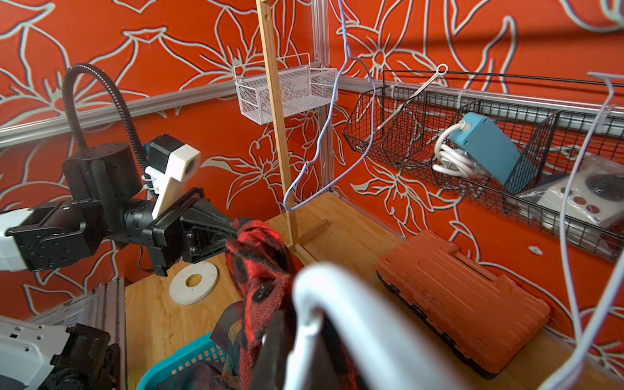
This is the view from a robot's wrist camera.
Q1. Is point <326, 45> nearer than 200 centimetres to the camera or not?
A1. yes

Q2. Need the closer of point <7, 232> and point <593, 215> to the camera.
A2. point <7, 232>

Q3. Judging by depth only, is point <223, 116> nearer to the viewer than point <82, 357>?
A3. no

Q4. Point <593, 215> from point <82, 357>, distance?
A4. around 73.3 centimetres

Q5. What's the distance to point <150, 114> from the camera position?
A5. around 62.0 centimetres

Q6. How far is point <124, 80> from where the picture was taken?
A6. around 56.4 centimetres

